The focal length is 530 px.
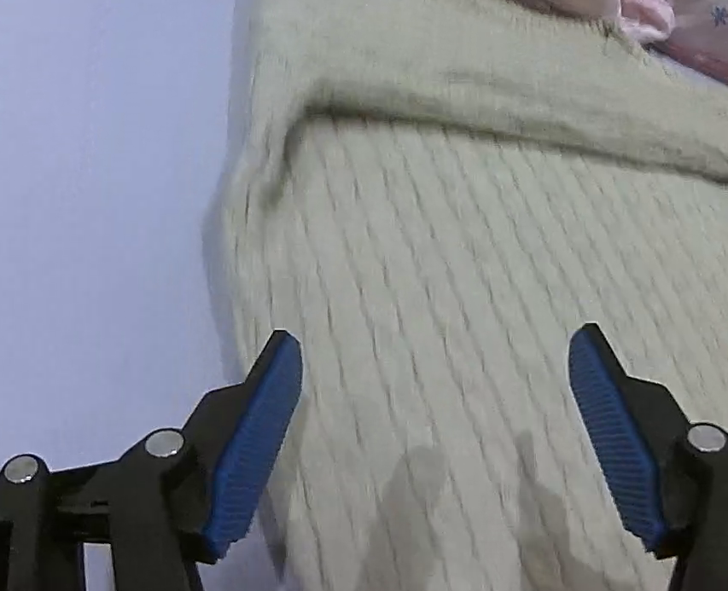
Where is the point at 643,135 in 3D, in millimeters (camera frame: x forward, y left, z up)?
(254, -156, 87)

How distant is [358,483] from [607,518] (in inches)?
3.14

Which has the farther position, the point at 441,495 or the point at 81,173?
the point at 81,173

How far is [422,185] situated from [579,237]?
0.073 m

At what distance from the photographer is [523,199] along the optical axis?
0.697ft

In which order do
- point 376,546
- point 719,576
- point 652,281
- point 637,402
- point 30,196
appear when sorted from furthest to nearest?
point 652,281, point 30,196, point 376,546, point 637,402, point 719,576

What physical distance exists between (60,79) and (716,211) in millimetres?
359

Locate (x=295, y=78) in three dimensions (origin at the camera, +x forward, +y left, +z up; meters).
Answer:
(0.185, 0.028, 0.081)

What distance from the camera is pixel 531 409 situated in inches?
6.32

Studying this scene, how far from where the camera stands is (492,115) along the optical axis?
0.731ft

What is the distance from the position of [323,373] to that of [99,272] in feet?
0.262

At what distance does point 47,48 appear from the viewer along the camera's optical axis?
20.6 centimetres

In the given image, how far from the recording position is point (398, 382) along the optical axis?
0.155 metres

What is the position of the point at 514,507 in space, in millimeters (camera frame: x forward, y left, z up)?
(141, -41, -64)

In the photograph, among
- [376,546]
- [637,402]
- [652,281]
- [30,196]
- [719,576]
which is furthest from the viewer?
[652,281]

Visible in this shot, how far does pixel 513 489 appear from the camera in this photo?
5.66 inches

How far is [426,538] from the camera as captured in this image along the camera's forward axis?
5.13 inches

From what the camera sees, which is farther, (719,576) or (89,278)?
(89,278)

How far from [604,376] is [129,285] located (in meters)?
0.138

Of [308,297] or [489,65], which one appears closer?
[308,297]

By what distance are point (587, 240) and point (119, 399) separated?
7.44 inches

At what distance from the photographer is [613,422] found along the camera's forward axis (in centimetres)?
8.6

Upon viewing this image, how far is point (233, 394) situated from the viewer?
99mm
